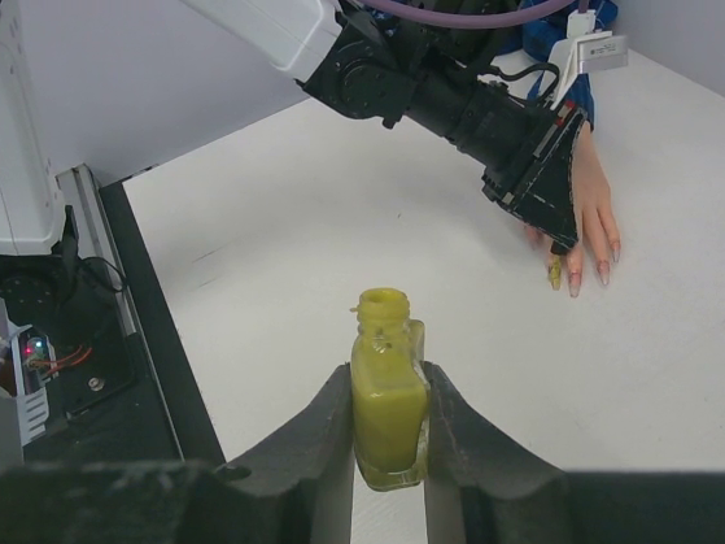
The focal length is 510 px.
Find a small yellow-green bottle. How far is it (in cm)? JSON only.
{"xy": [391, 390], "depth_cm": 11.3}
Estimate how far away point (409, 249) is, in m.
0.546
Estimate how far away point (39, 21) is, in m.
0.588
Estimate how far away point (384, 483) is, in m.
0.122
